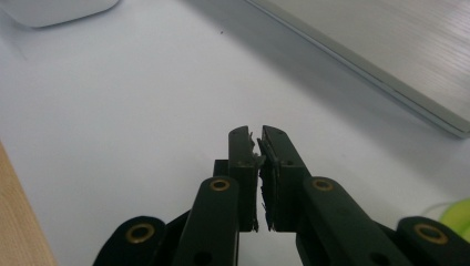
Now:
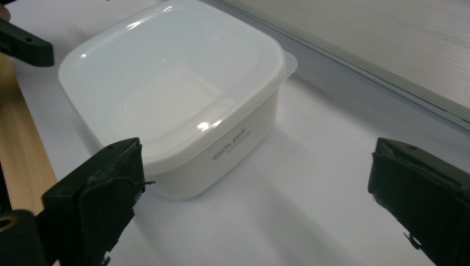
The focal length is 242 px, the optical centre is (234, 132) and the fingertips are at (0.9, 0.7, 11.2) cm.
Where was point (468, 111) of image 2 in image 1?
[402, 84]
